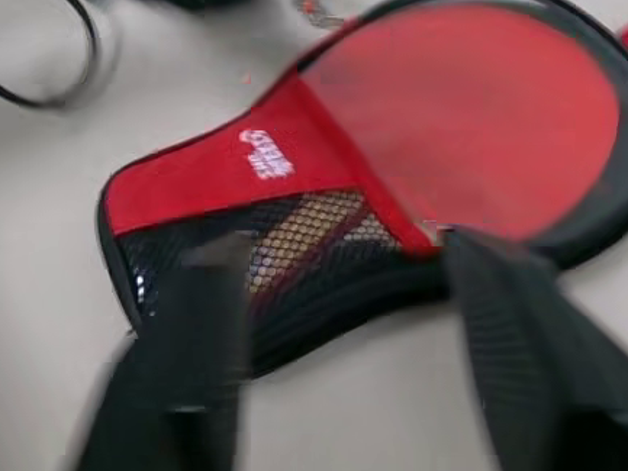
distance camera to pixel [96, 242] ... 0.272 meters
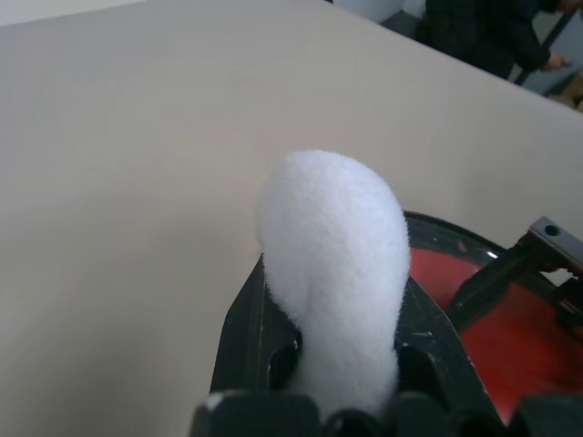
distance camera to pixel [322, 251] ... 0.061 meters
